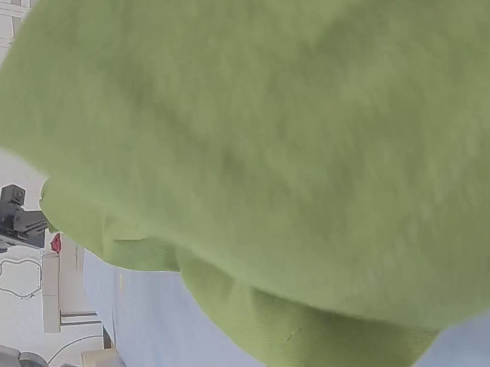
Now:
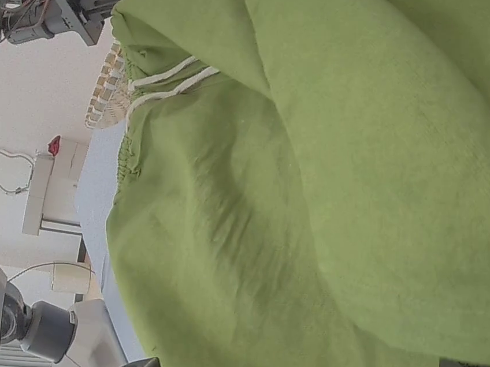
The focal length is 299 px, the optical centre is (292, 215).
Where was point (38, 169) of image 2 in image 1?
[46, 268]
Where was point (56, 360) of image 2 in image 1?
out of view
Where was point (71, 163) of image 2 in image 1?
[75, 255]
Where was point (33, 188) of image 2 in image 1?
[45, 288]
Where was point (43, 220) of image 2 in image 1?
[62, 317]
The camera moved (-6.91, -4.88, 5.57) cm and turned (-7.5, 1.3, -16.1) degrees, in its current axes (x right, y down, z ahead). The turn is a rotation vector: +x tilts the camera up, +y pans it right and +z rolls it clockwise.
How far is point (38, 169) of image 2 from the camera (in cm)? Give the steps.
In image 1: (46, 268)
Lens distortion: too large to triangulate
Estimated depth ~ 241.2 cm
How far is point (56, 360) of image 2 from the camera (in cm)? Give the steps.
In image 1: out of view, so can't triangulate
Estimated depth ~ 35.2 cm
